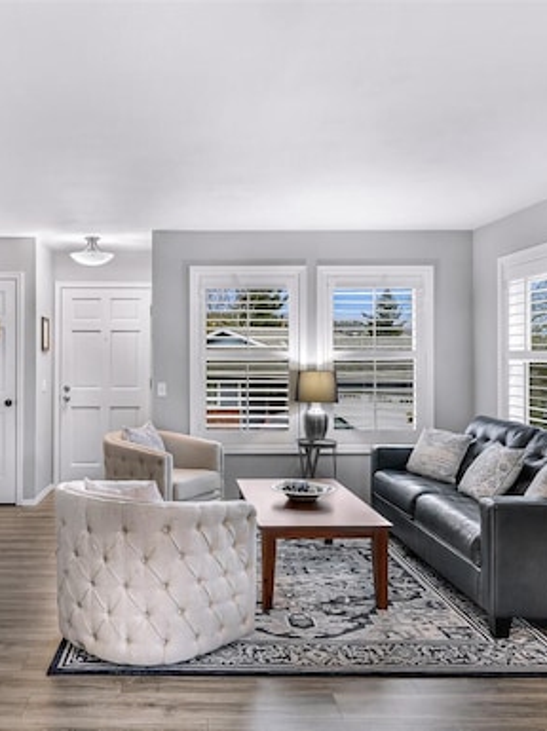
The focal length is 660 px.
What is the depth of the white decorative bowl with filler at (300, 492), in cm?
400.2
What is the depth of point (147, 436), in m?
5.098
